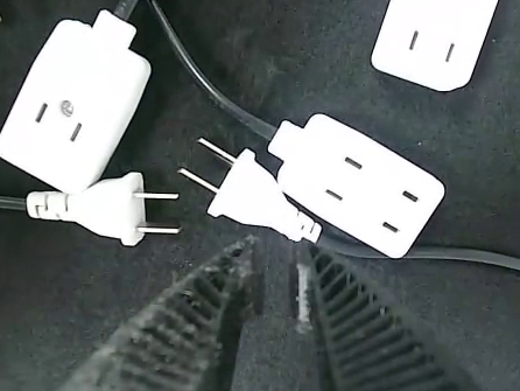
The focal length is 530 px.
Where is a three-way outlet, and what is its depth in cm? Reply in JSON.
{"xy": [365, 184], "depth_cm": 16.9}
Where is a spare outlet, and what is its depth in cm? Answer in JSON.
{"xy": [444, 0], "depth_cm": 16.0}
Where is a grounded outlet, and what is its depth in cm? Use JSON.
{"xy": [72, 106], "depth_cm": 16.5}
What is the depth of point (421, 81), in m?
0.17
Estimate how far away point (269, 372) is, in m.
0.20
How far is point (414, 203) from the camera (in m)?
0.17
